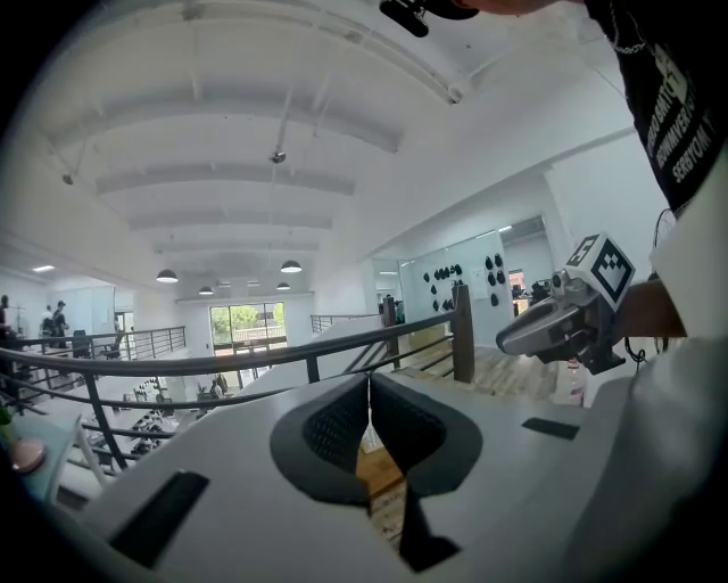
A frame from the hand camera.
Out of the point at <499, 262> and the point at <389, 259>, which is closer in? Tell me briefly.
Should be the point at <499, 262>.
Say whether the point at <353, 144> sits closer to the lens than the point at <461, 292> does. (yes/no)
no
quick q: the point at <520, 218> farther from cam than the point at <352, 272>? (yes/no)
no
